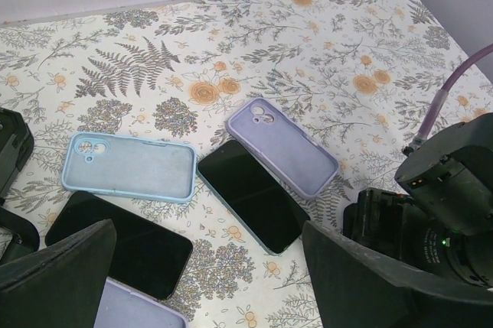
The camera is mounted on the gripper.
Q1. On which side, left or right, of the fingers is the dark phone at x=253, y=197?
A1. right

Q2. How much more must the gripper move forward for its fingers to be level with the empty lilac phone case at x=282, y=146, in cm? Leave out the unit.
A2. 24.3

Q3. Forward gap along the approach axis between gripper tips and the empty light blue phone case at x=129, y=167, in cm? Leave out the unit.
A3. 19.0

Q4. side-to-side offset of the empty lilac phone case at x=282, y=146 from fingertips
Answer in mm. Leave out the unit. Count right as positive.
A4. 99

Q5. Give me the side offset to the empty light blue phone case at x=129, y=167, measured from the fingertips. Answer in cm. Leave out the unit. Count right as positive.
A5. -9.3

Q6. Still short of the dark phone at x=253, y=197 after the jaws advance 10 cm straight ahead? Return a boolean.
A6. true

